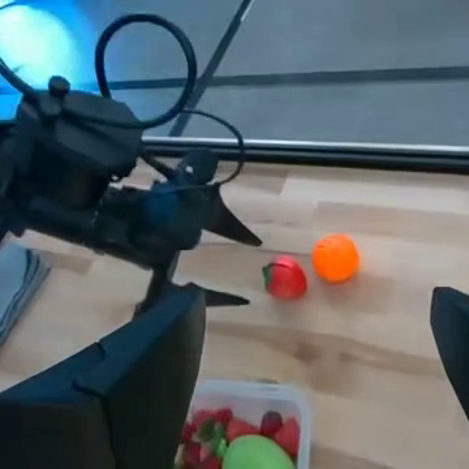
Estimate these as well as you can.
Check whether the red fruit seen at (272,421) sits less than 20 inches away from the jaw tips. Yep.
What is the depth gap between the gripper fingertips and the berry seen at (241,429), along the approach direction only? Around 20.6 centimeters.
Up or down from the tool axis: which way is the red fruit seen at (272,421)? Down.
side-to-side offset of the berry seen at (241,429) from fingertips 5.5 centimeters to the left.
